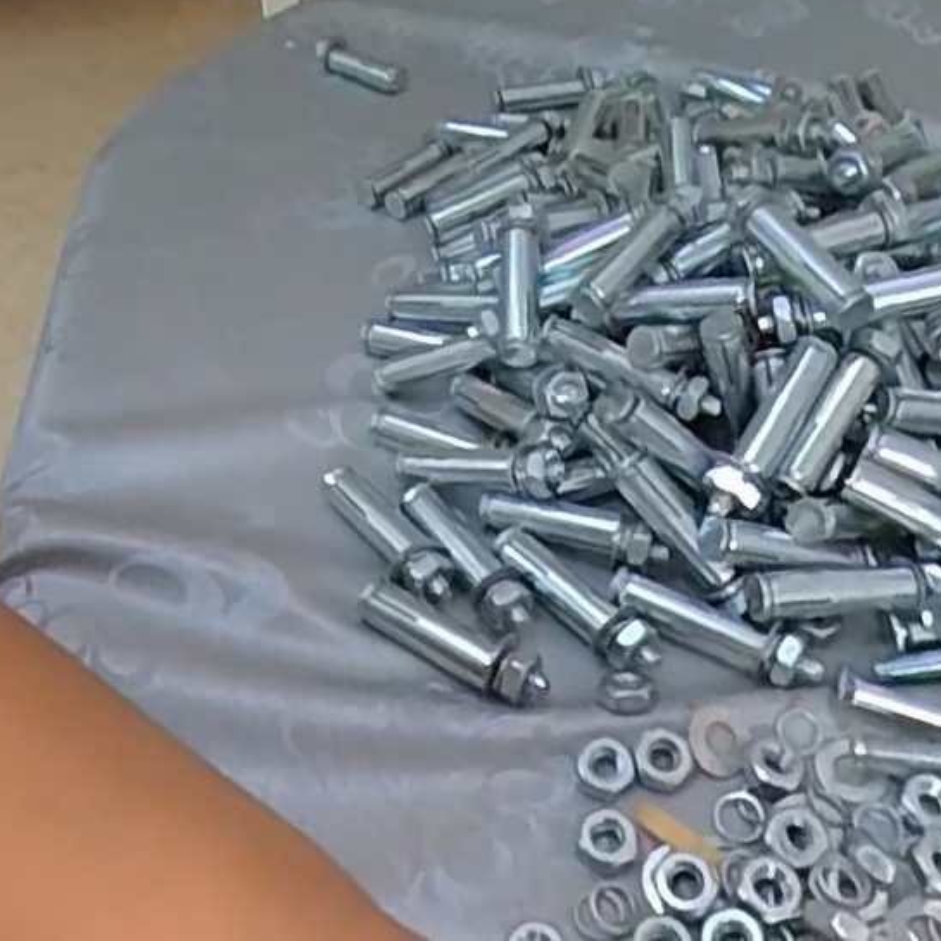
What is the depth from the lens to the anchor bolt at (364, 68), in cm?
51.6
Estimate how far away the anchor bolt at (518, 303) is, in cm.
32.4
